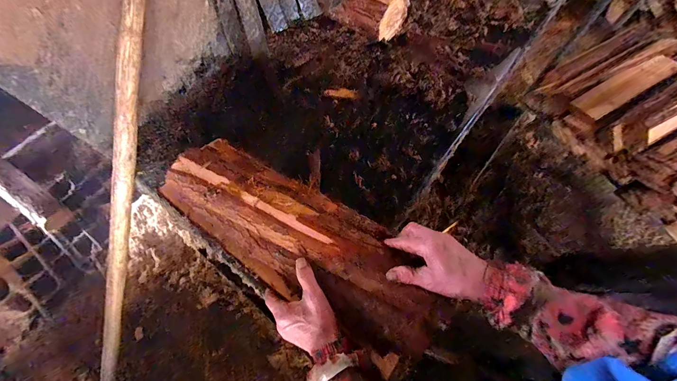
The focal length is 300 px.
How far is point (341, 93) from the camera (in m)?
0.627
